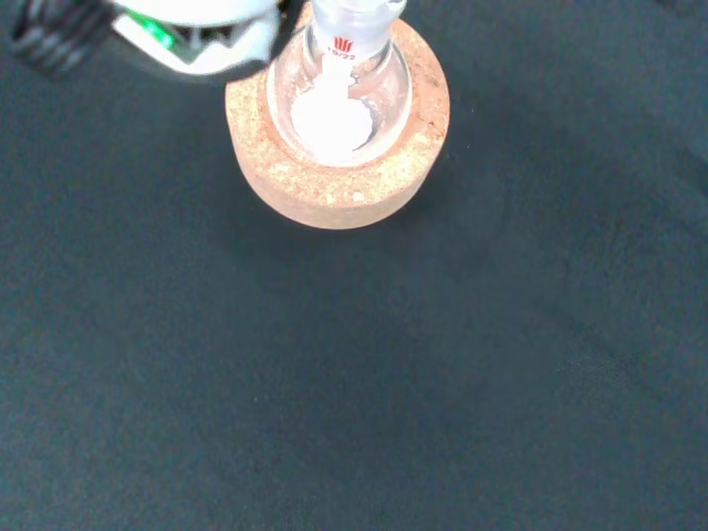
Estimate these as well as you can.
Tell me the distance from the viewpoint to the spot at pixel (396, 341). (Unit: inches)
The spot at pixel (396, 341) sits about 9.9 inches away.

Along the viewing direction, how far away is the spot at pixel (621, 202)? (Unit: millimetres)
It's 273 millimetres away.

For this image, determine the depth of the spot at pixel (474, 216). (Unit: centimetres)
Its depth is about 26.5 centimetres.

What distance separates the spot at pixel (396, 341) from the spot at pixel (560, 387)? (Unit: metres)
Somewhere around 0.063 metres.

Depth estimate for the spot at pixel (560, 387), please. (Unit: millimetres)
253 millimetres or so.

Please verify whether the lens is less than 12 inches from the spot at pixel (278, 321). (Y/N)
Y.

